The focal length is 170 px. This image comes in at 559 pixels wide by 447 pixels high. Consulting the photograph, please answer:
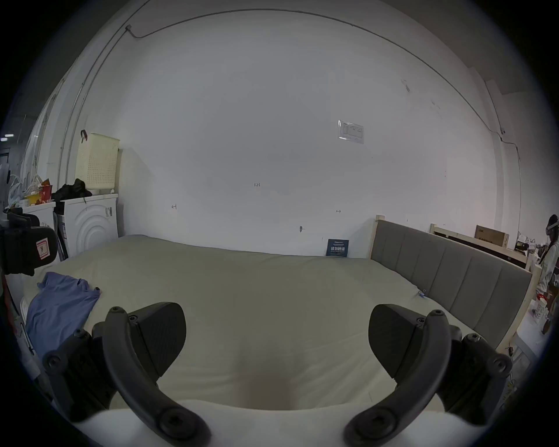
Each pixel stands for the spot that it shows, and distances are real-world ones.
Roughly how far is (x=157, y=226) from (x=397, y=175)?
80.01 inches

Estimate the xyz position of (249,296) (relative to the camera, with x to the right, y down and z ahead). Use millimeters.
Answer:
(-116, 281, 591)

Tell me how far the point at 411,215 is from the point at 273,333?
5.009 ft

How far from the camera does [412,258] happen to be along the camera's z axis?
69.7 centimetres

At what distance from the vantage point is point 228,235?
114.6cm

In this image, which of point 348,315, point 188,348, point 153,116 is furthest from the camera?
point 153,116

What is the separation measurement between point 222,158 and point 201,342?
1.077 metres

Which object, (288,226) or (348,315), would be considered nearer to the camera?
(348,315)

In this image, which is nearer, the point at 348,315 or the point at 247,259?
the point at 348,315

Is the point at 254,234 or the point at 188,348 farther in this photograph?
the point at 254,234

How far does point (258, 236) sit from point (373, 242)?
2.838 ft

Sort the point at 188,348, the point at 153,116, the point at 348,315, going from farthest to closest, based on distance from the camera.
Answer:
the point at 153,116
the point at 348,315
the point at 188,348

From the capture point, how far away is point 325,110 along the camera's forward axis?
1.033 meters

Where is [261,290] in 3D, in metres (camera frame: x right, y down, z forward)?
(-0.076, 0.276, 0.648)

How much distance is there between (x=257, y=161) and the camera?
1.077 m

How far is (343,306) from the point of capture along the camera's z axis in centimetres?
55.4

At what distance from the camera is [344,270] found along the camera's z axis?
884 millimetres

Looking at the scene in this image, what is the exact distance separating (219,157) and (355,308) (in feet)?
3.891

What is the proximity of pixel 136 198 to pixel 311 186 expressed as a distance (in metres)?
1.444

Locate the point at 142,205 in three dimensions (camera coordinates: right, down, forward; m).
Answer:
(-1.146, -0.152, 1.067)

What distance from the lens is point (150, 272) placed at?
602 mm

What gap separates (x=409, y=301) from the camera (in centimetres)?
51.8

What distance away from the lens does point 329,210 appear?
3.808 ft
